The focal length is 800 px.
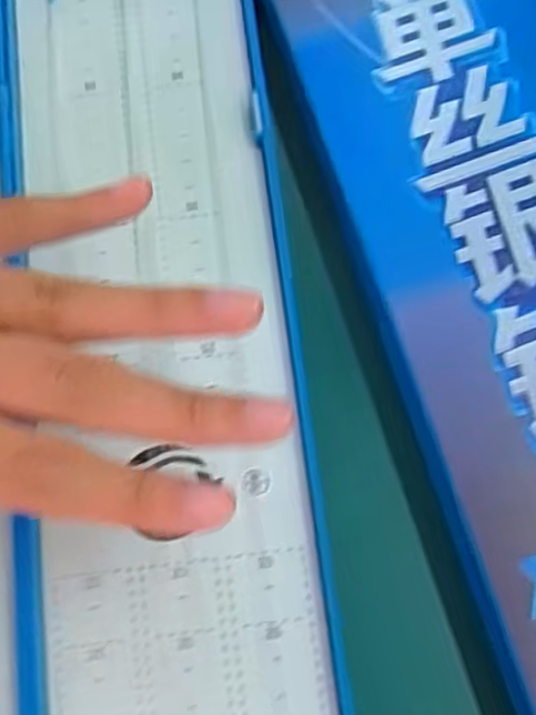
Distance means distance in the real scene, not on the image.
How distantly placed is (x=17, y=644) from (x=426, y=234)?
171mm

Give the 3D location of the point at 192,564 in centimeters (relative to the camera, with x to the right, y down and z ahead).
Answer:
(-2.2, 6.2, 23.2)

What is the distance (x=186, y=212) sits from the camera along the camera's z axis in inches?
10.68

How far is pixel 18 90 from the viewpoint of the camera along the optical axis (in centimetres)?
29.0

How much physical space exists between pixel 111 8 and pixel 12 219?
0.124 meters

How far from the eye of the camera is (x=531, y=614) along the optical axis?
20.8cm

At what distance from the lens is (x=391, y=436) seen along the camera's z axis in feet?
0.772

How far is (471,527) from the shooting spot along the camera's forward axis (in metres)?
0.218

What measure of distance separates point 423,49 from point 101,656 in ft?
0.710

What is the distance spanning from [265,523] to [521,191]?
12.9cm

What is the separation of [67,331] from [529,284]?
0.136m

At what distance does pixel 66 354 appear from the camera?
0.194 metres

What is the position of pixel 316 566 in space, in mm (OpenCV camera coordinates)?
(15, 62, 232)

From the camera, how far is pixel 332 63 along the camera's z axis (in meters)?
0.270

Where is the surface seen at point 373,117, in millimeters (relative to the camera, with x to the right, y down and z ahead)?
(34, -76, 263)

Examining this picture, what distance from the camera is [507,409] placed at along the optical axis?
0.227 m

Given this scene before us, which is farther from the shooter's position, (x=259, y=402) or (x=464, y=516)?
(x=464, y=516)

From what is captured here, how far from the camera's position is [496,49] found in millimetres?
271

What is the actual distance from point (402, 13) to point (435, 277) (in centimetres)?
9.6
